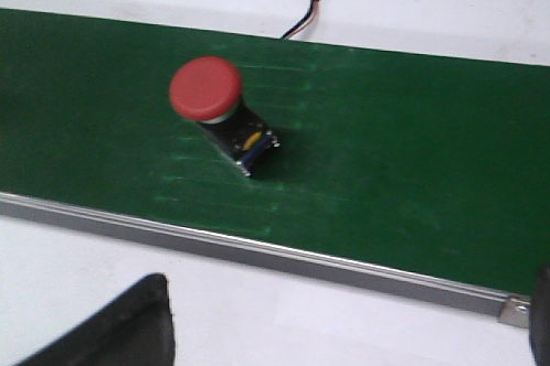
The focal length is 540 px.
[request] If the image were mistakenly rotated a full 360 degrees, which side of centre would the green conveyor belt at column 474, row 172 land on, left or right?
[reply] right
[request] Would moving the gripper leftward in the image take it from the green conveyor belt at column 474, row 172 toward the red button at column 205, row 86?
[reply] yes
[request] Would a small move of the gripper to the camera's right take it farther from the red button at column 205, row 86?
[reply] yes
